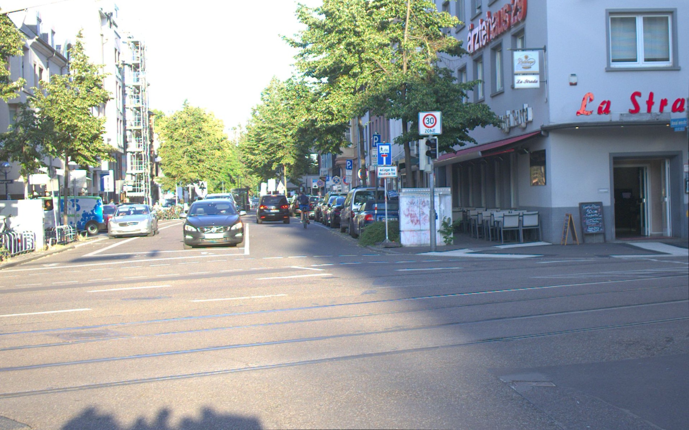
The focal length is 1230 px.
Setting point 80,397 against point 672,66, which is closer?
point 80,397

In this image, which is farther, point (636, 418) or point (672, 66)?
point (672, 66)

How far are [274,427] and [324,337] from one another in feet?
16.6

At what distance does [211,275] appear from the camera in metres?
23.4

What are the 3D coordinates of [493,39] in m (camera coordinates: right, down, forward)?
(5.25, -5.87, 42.54)

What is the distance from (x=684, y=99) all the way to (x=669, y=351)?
24066 mm

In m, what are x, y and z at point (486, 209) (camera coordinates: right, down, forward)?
(4.71, -0.04, 40.18)

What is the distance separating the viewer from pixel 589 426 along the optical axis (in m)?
7.65

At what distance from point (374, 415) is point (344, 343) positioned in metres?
4.03

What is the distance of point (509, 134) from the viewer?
40.9 meters

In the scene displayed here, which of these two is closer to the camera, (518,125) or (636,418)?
(636,418)

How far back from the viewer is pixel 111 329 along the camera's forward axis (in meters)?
13.9

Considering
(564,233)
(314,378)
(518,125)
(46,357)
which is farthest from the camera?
(518,125)

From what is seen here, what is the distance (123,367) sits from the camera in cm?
1062

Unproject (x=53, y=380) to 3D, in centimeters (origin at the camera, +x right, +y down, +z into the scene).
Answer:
(-231, 135, 985)

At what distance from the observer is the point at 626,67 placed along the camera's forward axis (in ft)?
111

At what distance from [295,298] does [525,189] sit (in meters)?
23.3

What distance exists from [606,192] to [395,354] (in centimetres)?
2358

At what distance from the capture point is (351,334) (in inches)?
504

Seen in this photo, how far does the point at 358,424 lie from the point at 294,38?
45.5 metres

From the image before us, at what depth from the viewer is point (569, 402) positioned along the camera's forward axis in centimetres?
848

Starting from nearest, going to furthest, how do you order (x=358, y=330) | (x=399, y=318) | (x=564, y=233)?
(x=358, y=330) → (x=399, y=318) → (x=564, y=233)

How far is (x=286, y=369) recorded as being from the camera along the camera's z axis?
10227mm
